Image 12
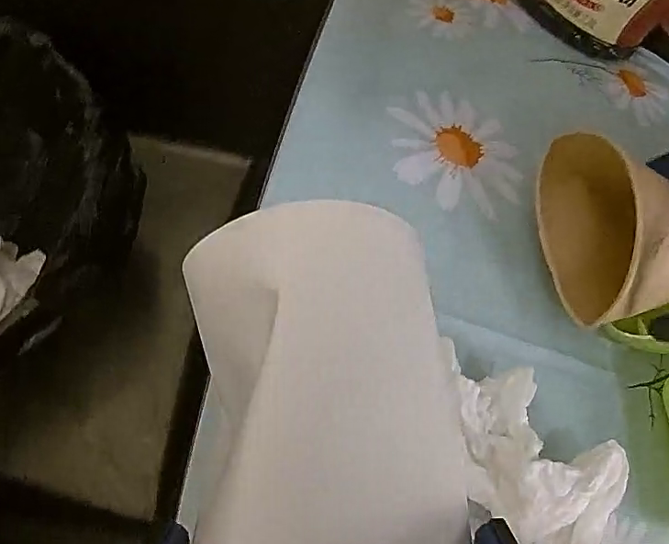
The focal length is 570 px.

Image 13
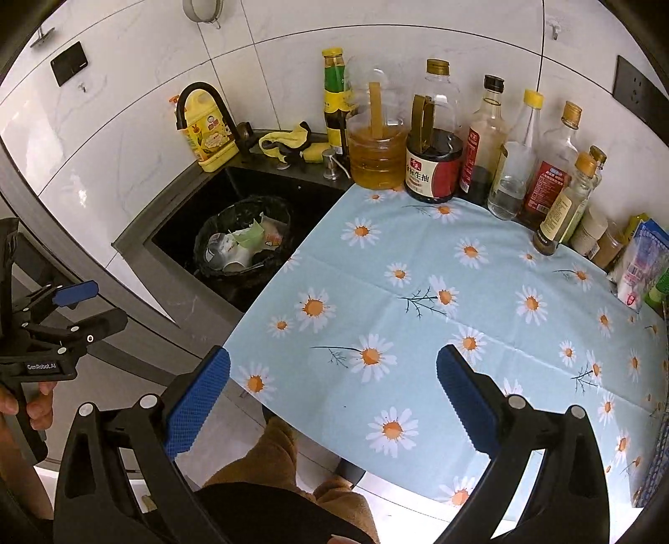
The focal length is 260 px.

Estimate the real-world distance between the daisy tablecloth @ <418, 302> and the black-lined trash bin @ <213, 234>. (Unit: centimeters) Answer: Approx. 49.6 cm
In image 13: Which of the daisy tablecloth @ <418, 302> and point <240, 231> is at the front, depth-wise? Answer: The daisy tablecloth @ <418, 302>
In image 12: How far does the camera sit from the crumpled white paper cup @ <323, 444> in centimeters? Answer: Approx. 9.6 cm
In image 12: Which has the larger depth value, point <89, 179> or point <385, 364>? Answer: Point <89, 179>
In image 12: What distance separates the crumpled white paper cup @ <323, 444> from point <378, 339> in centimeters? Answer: Approx. 2.4 cm
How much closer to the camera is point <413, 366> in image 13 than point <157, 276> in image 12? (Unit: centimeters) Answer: 8.7 cm
